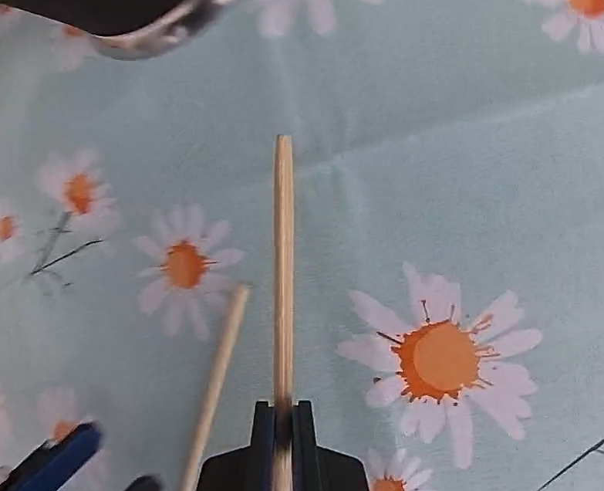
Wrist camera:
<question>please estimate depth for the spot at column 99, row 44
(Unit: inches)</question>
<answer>8.1 inches</answer>
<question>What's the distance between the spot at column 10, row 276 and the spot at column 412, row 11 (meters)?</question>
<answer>0.250 meters</answer>
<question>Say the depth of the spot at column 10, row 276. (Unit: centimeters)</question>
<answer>24.3 centimeters</answer>
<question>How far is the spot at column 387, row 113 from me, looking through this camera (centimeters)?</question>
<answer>15.2 centimeters</answer>
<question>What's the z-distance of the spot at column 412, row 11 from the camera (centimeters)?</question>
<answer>14.7 centimeters</answer>
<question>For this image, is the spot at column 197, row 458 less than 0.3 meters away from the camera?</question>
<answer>Yes</answer>
